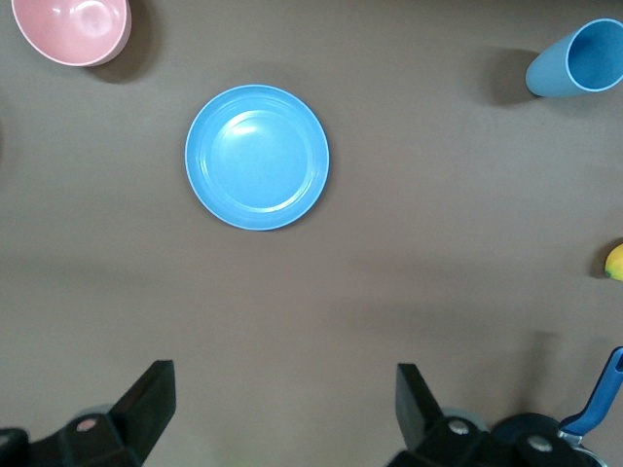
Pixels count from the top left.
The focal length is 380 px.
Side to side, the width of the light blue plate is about 20.2 centimeters.
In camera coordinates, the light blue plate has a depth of 53.8 centimeters.
